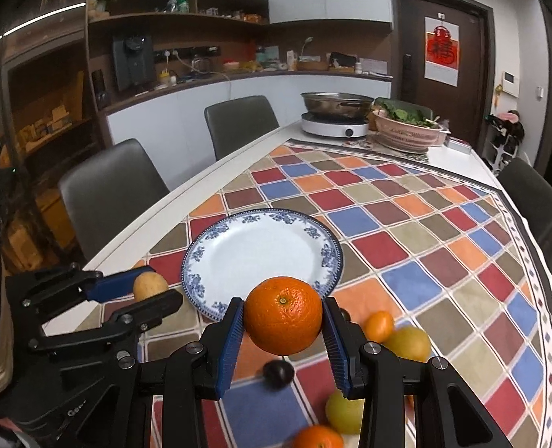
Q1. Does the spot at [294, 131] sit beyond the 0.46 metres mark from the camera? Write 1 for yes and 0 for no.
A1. 1

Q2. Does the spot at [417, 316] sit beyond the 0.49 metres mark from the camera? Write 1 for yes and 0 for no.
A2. 0

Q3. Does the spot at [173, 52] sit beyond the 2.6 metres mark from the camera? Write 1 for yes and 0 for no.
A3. 0

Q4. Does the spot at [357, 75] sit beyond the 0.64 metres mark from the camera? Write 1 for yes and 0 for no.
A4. 1

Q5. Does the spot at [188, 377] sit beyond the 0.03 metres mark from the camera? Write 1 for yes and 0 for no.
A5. 1

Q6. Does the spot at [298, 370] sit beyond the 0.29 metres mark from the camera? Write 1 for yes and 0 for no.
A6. 0

